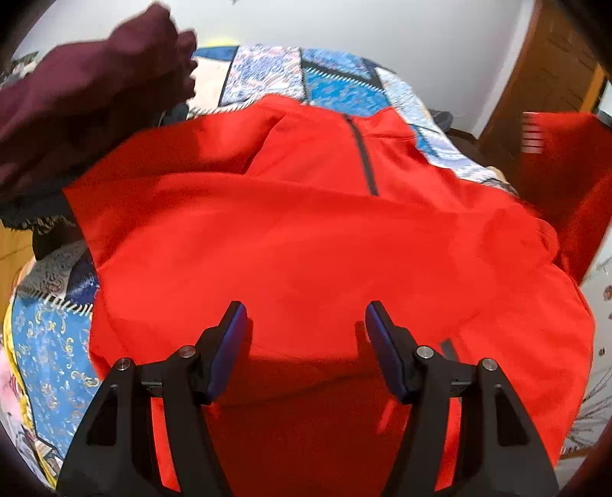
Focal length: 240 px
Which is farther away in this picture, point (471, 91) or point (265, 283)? point (471, 91)
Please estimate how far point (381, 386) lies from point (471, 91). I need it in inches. 84.7
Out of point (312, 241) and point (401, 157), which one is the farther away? point (401, 157)
